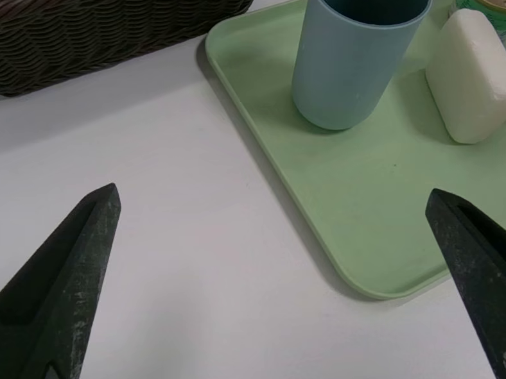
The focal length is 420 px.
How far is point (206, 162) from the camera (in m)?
0.307
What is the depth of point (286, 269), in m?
0.273
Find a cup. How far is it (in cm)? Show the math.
Location: (353, 56)
Edges: (300, 39), (402, 59)
Span in the image = √((402 − 300)² + (59 − 39)²) = 104 px
Physical span ≈ 6.6 cm
Distance from the camera = focal length × physical span ÷ span in the image = 420 × 6.6 ÷ 104 = 26.7 cm
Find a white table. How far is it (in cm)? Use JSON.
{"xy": [189, 299], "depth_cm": 26.1}
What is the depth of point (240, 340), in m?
0.251
